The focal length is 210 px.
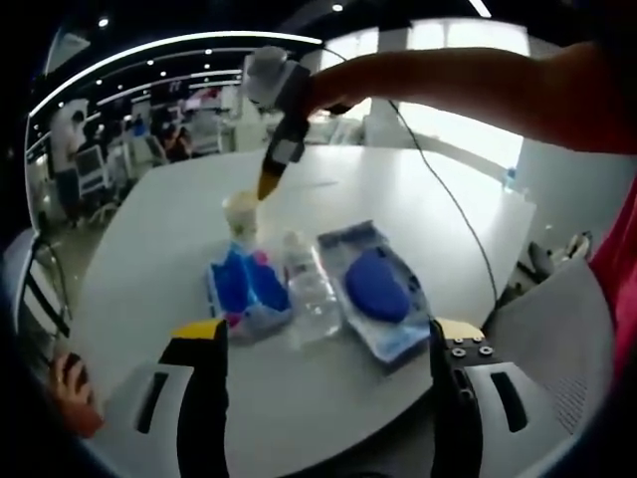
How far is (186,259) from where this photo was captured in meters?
0.310

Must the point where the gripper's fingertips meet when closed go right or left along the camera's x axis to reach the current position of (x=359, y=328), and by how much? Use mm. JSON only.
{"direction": "right", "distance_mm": 41}

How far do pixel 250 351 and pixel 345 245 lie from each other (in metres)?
0.205

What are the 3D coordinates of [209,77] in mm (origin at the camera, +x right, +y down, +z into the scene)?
(-2900, -3878, 3503)

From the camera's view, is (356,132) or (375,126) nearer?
(375,126)

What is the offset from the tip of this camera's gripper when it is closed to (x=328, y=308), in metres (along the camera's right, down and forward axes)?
(0.005, 0.036, 0.114)

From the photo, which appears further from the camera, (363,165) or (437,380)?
(363,165)

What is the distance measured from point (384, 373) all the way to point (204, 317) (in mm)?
234

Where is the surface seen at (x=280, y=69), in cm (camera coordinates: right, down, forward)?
(-5.2, -18.2, 17.6)

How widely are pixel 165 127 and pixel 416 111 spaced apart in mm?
3056

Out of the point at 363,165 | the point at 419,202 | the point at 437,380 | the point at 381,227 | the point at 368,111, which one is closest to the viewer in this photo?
the point at 437,380

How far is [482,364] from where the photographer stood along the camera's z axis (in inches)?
2.28

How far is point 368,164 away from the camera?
36.97 inches

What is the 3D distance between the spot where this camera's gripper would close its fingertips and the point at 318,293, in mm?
114

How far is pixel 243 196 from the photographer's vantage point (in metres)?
0.361

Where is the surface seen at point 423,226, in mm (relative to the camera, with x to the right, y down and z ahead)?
(240, -20, 487)

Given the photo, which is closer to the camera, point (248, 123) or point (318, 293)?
point (318, 293)

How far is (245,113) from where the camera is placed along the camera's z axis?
10.612ft

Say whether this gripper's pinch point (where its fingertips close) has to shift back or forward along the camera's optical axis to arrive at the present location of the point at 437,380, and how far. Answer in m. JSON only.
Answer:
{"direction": "back", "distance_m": 0.055}

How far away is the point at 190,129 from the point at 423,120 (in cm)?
316.4

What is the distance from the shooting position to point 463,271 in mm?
353

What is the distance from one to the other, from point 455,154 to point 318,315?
8.355ft

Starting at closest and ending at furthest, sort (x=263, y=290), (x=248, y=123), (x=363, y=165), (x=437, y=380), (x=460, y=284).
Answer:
(x=437, y=380)
(x=263, y=290)
(x=460, y=284)
(x=363, y=165)
(x=248, y=123)

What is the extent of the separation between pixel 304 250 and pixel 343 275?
0.065 metres

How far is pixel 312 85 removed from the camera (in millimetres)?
197

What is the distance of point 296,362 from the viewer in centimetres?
20.1

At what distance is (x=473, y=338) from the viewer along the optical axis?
0.077 m
